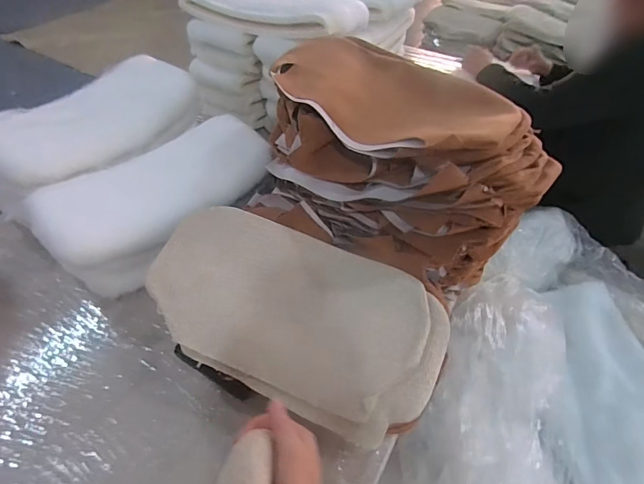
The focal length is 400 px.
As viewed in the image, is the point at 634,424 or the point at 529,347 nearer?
the point at 529,347

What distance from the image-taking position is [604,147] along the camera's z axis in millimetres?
1116

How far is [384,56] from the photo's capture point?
80.2 centimetres

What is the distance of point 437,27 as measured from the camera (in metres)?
2.369

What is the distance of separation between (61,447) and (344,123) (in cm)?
67.9

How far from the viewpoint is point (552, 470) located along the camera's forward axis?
75.1cm

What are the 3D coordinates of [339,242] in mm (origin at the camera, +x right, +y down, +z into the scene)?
(36, 1, 809)

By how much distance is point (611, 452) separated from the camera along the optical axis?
2.674 ft

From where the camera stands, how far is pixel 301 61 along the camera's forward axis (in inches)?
29.19

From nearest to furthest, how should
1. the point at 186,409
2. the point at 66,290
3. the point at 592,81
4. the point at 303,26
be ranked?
the point at 186,409, the point at 66,290, the point at 303,26, the point at 592,81

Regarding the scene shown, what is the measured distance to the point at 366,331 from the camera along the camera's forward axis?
625 mm

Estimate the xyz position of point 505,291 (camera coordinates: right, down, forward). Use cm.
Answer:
(39.1, 10.5, 85.9)

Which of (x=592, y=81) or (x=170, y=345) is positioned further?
(x=592, y=81)

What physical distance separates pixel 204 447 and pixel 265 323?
210 mm

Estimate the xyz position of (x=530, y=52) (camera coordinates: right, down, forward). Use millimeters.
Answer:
(667, -607, 1293)

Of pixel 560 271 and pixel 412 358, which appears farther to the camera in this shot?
pixel 560 271

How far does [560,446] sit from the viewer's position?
77.5 cm

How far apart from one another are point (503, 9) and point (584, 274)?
1540 mm

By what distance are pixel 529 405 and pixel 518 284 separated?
0.270 metres

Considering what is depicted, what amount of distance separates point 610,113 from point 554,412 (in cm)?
81.3

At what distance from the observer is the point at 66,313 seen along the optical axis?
789 mm

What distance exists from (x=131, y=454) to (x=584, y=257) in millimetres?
1174

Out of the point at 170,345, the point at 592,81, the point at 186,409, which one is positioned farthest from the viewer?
the point at 592,81
